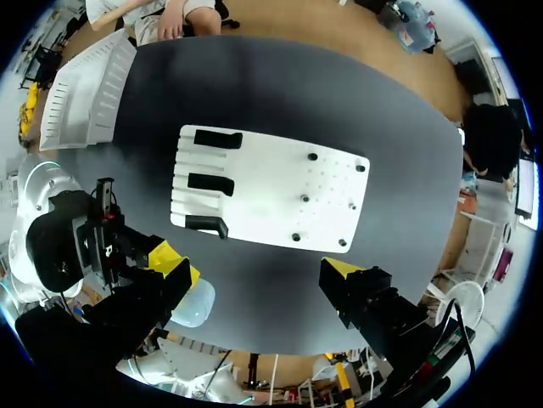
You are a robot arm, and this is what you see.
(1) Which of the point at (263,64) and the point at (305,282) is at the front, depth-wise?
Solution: the point at (263,64)
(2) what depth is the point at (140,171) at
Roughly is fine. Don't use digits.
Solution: two hundred fifty-eight millimetres
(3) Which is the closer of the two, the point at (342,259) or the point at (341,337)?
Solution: the point at (342,259)
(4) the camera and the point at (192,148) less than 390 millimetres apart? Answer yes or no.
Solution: yes
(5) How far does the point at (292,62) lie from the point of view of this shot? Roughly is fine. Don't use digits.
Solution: two hundred twenty-seven millimetres
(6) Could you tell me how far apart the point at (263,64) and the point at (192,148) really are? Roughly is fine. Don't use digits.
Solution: one hundred seventy-six millimetres
